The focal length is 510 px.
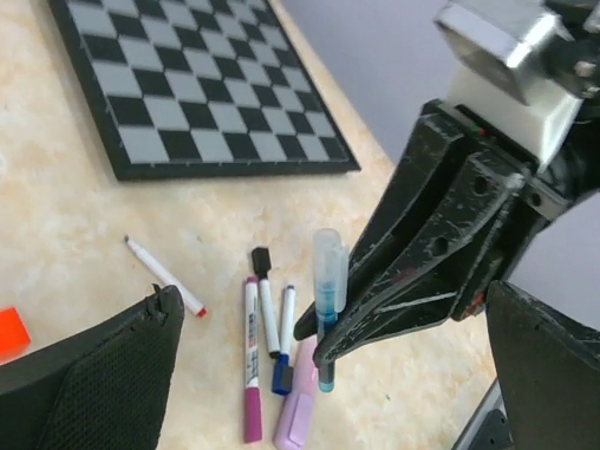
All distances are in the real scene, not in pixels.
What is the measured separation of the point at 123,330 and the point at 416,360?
0.48 metres

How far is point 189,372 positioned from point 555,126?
30.4cm

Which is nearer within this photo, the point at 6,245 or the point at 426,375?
the point at 6,245

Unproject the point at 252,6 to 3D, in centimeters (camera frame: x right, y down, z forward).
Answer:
(-6.3, -29.2, 68.8)

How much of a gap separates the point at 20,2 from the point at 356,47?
18.68 inches

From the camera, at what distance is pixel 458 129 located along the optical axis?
225mm

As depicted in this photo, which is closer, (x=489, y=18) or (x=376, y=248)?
(x=489, y=18)

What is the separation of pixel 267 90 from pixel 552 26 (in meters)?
0.46

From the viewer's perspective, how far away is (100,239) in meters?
0.40

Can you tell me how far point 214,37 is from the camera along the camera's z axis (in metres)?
0.59

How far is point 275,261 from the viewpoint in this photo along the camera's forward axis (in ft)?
1.64

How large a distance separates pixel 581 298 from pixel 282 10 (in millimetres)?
609

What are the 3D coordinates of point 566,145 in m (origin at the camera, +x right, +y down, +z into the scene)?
(0.142, -0.042, 0.262)

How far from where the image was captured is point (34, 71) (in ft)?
1.47

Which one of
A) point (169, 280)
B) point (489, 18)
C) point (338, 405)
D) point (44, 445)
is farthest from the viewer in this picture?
point (338, 405)

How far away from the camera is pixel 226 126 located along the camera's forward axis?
0.53m

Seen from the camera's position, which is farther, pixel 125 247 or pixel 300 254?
pixel 300 254

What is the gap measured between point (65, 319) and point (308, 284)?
0.752 ft

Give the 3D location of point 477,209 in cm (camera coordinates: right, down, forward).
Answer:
(7.5, -0.6, 21.1)

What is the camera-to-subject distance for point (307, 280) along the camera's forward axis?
512 mm

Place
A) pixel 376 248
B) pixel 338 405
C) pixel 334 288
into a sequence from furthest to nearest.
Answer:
1. pixel 338 405
2. pixel 376 248
3. pixel 334 288

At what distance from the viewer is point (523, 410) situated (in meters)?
0.12

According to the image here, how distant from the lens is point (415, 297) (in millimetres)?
245
